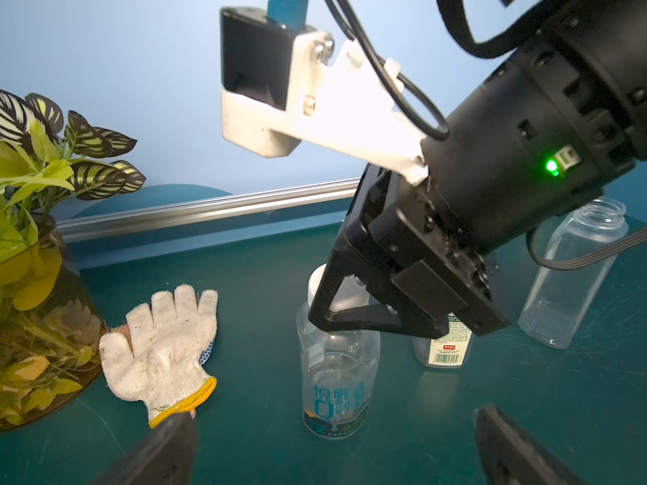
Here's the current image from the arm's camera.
In the camera's view, would moving the gripper a little to the left bring it sideways nearer to the barcode-labelled bottle at pixel (x=444, y=349)?
no
If the camera pans left, does the barcode-labelled bottle at pixel (x=444, y=349) leave the frame later or earlier than whatever is at the centre right now?
earlier
